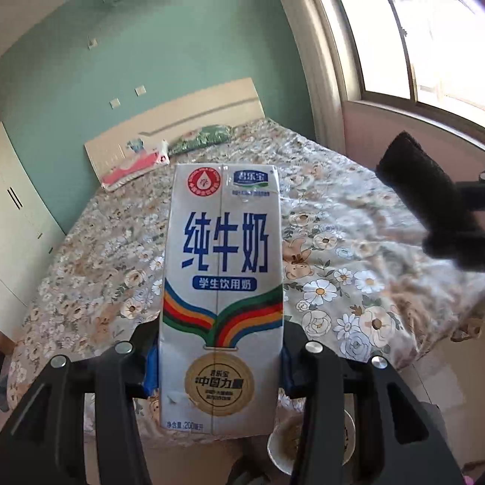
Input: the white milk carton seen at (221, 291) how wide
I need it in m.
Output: 0.047 metres
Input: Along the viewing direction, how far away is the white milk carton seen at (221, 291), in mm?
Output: Around 87 millimetres.
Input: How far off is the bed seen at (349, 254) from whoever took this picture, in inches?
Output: Estimated at 21.4 inches.
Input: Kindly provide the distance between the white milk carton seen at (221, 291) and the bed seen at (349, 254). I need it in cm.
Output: It's about 57.1 centimetres.
